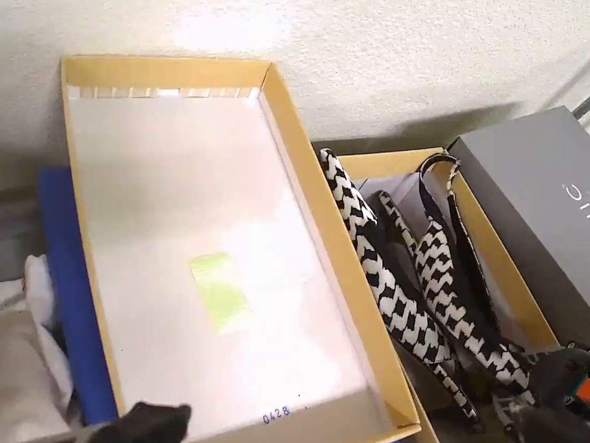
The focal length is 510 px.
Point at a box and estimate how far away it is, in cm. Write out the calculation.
Location: (229, 290)
Opposite edges: (93, 296), (343, 225)
Size in the image = sqrt((343 - 93)**2 + (296 - 225)**2) = 260 px
True size ~ 15.6 cm
Distance = focal length * true size / size in the image = 510 * 15.6 / 260 = 30.6 cm
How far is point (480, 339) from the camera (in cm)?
38.9
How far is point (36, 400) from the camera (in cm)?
26.2
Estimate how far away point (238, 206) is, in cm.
34.1
